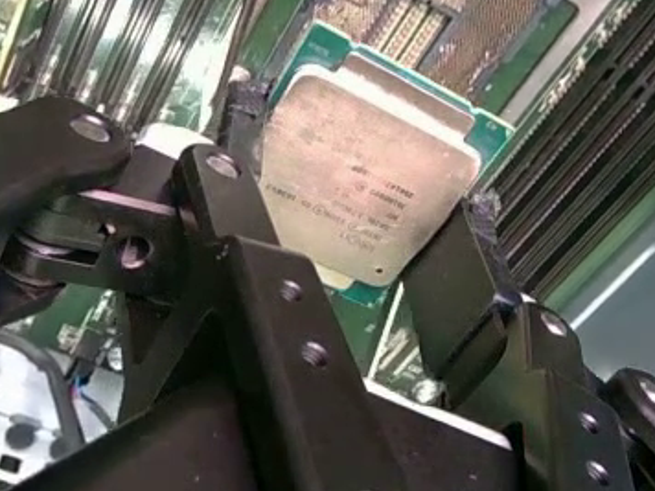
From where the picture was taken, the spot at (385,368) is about 24.1 cm away.
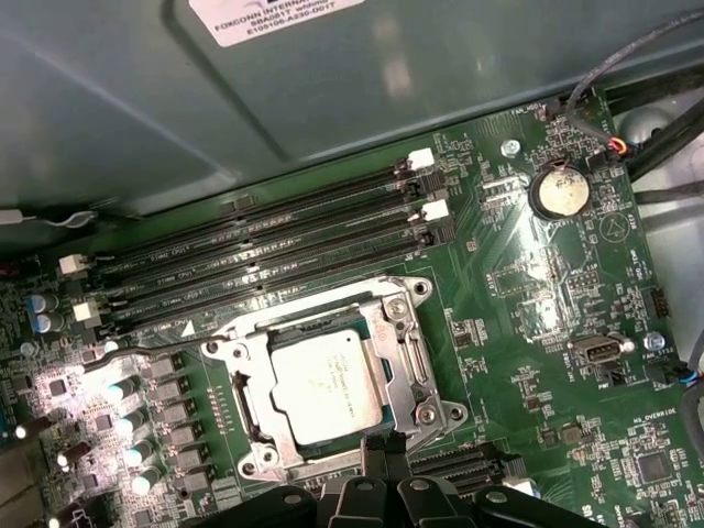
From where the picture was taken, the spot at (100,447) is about 19.4 cm away.
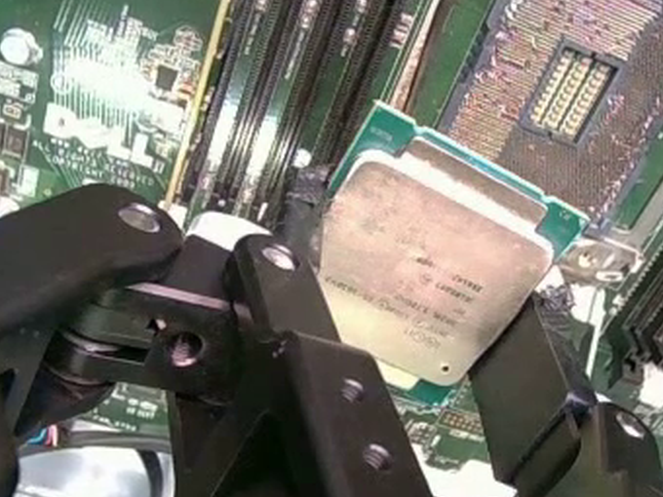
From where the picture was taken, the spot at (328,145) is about 18.6 cm away.
